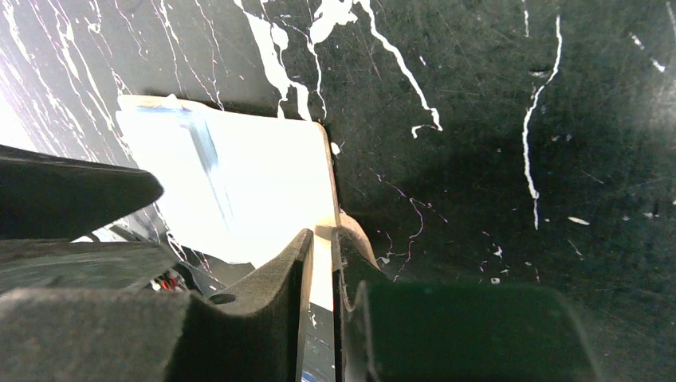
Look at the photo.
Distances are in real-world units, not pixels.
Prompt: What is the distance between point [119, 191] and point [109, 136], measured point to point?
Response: approximately 159 mm

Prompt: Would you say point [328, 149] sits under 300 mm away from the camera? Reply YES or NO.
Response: YES

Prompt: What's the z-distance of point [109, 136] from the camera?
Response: approximately 282 mm

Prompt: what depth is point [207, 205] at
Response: approximately 212 mm

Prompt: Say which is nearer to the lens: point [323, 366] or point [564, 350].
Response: point [564, 350]

